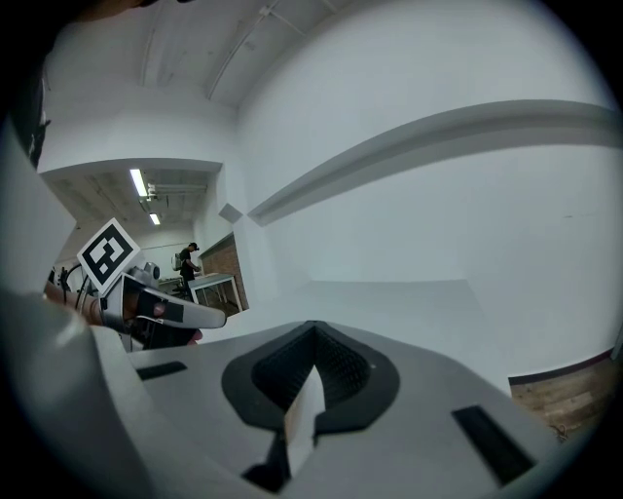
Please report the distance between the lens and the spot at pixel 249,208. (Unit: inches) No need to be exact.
56 inches.

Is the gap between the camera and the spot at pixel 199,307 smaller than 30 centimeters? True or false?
True.

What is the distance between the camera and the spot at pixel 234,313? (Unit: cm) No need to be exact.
265 centimeters.

